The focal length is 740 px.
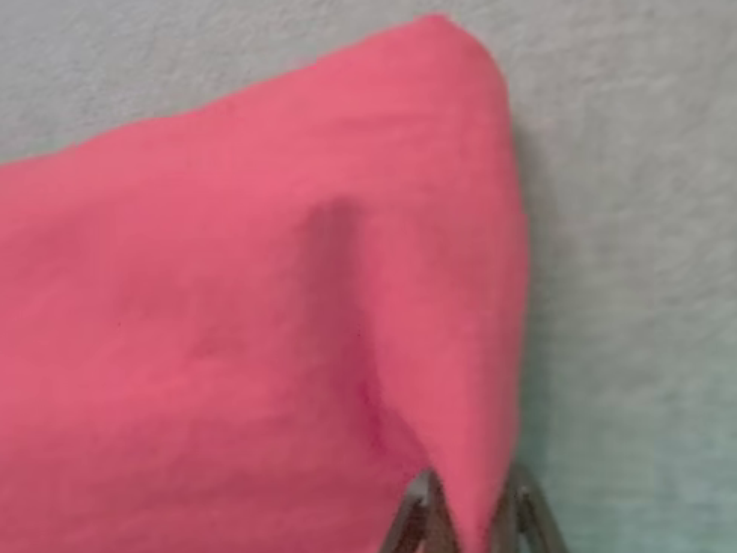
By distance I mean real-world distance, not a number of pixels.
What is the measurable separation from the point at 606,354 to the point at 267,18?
150 millimetres

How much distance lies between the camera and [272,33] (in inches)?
8.57

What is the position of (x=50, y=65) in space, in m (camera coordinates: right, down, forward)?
(-0.101, -0.066, 0.271)

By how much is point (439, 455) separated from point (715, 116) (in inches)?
3.37

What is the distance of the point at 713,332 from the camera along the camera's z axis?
4.33 inches

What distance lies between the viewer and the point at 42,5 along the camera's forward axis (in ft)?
1.017

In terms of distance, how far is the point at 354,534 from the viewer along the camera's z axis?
9.6 centimetres

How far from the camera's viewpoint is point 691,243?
12.1 cm

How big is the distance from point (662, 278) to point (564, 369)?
2.2cm

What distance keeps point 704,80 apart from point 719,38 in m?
0.012

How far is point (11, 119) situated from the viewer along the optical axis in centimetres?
25.6

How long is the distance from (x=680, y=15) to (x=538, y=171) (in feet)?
0.148

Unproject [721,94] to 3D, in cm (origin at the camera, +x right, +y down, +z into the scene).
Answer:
(6.4, -3.3, 13.8)

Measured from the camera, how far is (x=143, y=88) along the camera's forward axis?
0.230 metres

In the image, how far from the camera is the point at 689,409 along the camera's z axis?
104 mm

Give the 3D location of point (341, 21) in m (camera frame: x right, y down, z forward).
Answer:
(-0.006, -0.063, 0.206)

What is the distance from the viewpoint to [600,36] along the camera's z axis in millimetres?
161
